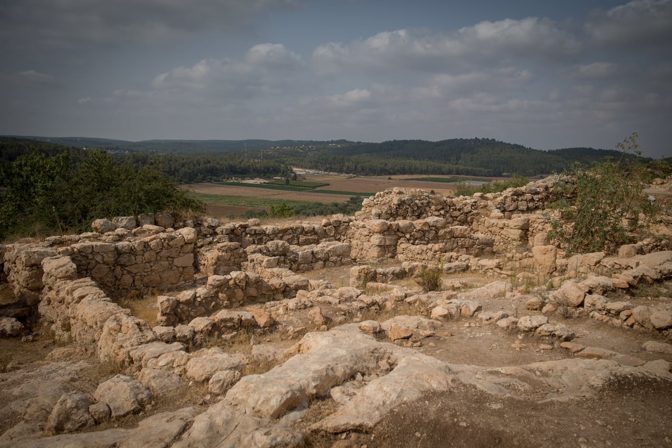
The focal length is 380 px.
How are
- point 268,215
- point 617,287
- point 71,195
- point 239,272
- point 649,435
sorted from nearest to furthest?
point 649,435 → point 617,287 → point 239,272 → point 71,195 → point 268,215

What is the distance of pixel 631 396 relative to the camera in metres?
3.74

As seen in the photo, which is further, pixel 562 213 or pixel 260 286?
pixel 562 213

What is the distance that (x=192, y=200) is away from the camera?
50.4ft

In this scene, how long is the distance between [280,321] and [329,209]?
27363 mm

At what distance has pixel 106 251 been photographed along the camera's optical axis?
31.7 feet

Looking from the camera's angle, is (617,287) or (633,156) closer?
(617,287)

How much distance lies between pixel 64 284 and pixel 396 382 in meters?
7.59

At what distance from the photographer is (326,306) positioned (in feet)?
24.3

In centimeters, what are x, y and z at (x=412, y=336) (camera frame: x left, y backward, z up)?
(-117, -579, -173)

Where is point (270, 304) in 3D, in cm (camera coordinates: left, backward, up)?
(141, -806, -173)

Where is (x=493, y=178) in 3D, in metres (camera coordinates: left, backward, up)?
(-27.98, -66.94, 8.10)

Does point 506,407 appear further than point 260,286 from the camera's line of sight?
No

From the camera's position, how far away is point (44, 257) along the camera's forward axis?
28.1 ft

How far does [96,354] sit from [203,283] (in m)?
4.63

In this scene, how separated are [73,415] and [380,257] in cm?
1033

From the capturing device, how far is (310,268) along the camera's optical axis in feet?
40.5

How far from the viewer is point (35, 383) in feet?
16.3

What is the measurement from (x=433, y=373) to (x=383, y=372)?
703 millimetres

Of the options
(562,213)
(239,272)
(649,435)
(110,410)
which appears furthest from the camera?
(562,213)

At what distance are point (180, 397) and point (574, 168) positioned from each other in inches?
543

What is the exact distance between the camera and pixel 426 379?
3928 millimetres

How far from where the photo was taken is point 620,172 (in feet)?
40.1
